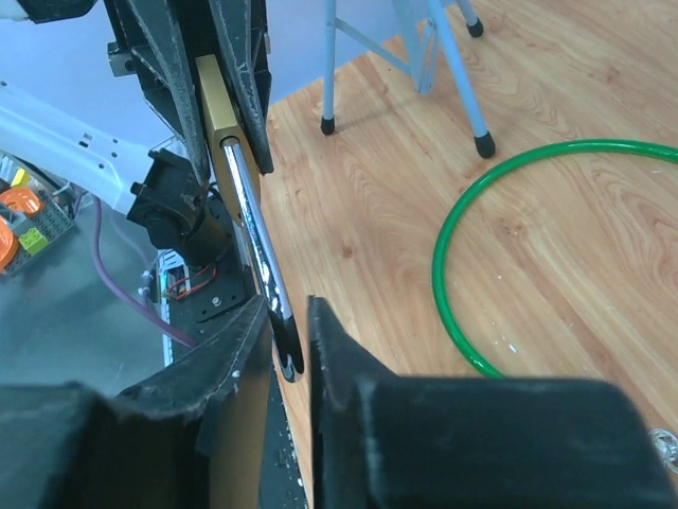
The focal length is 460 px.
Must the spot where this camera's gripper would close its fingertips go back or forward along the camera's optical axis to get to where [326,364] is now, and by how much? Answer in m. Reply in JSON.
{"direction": "back", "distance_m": 0.061}

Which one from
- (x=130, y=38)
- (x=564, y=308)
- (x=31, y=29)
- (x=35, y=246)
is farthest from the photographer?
(x=35, y=246)

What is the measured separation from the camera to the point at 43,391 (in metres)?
0.033

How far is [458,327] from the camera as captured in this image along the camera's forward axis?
1.358ft

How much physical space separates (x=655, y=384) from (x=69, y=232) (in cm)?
80.0

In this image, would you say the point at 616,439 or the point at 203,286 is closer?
the point at 616,439

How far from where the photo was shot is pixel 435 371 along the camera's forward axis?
407 mm

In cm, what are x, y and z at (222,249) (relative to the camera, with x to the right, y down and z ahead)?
(-14.6, -0.6, 56.0)

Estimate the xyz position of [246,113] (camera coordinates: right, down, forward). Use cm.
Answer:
(-3.5, -5.2, 16.7)

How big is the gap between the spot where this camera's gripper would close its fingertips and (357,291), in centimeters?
33.5

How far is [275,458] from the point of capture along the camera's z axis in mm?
411

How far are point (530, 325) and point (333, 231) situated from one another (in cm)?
23.5

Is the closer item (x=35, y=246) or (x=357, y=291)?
(x=357, y=291)

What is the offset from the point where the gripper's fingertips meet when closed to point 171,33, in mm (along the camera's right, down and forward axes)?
(-44, -98, 13)

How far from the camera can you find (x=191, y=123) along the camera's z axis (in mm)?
164

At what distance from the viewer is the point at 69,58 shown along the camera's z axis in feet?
2.089

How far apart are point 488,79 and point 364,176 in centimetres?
20.2

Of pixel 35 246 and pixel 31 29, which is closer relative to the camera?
pixel 31 29

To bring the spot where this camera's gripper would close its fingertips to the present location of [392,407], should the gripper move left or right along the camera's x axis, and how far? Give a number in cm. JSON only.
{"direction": "right", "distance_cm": 2.1}

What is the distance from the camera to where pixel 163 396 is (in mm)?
67

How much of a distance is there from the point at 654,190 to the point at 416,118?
273mm

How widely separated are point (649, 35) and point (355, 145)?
351mm

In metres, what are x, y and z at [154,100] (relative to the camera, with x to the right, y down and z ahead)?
(-0.087, -0.072, 0.206)

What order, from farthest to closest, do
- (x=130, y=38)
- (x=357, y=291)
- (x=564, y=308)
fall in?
1. (x=357, y=291)
2. (x=564, y=308)
3. (x=130, y=38)

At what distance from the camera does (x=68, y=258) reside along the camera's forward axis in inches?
27.49

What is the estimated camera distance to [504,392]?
34 millimetres

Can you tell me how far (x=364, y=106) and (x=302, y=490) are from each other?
48.9 centimetres
